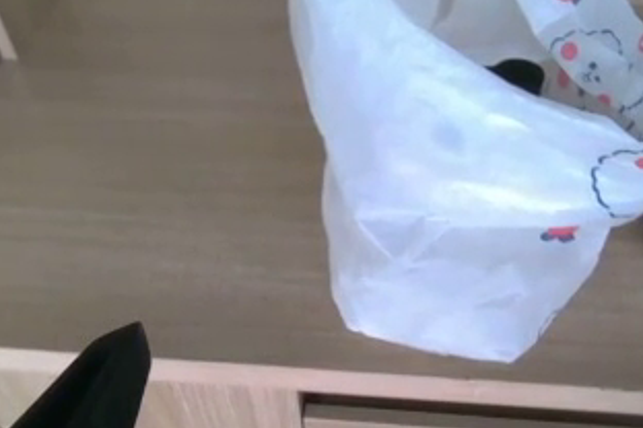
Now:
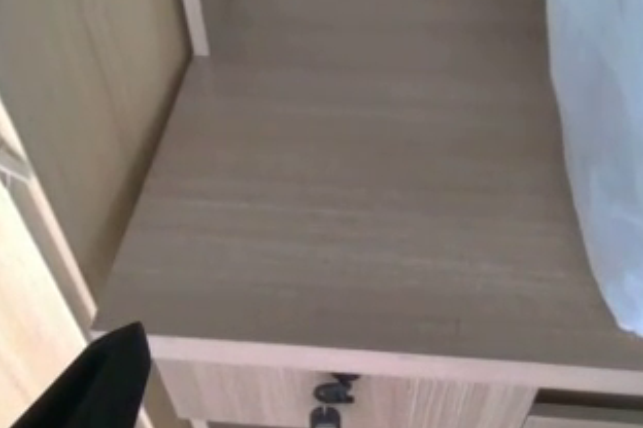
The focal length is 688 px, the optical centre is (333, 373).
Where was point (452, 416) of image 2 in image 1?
[229, 419]
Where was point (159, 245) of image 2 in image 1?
out of view
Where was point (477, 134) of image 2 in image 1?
[266, 135]
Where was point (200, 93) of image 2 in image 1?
[0, 98]
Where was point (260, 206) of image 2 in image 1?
[29, 211]
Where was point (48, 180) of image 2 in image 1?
out of view
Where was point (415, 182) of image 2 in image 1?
[191, 184]
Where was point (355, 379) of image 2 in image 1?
hidden
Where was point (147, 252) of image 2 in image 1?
out of view
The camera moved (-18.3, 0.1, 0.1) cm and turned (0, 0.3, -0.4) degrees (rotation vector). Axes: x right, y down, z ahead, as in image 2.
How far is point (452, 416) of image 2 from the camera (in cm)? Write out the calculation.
Match in image 1: (229, 419)
Lens distortion: small
Corrected for the turn = (229, 419) rotated by (0, -0.3, 0.4) degrees = (225, 418)
Disparity in x = 225 − 452 = -227 px
Pixels from centre = 225 − 333 = -108 px
Depth = (focal length × move right − pixels from centre × move ahead) ÷ disparity = (688 × (-18.3) − (-108) × 0.1) ÷ (-227) = (-12590.4 − (-10.8)) ÷ (-227) = -12579.6 ÷ (-227) = 55.4 cm
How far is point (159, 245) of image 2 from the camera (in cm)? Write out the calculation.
Match in image 1: out of view, so can't triangulate
Estimated depth ≈ 50.9 cm
